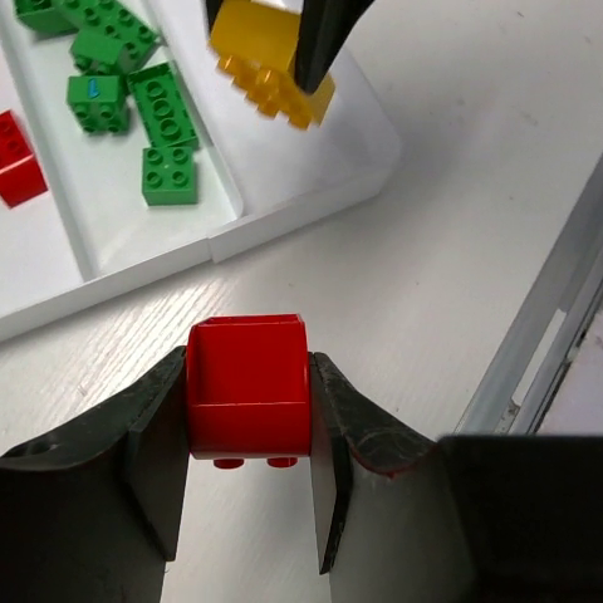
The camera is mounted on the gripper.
### If the camera were pointing due north, would the green lego near <168, 166> be west or east of the red lego near <4, 151>?
a) east b) west
a)

### Which side edge of the image does the red lego near <4, 151> fail to be nearer to than the green lego near <168, 166>, right or left?
a) left b) right
b)

